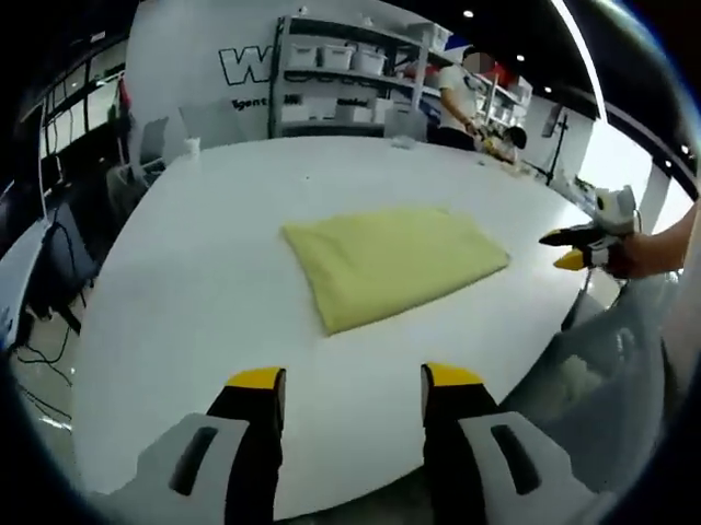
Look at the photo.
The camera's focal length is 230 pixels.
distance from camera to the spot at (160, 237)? 31.6 cm
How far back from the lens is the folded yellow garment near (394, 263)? 32.9 cm
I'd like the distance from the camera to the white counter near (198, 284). 25.6 cm
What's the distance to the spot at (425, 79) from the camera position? 226.3 cm
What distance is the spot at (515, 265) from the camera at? 37.3 cm
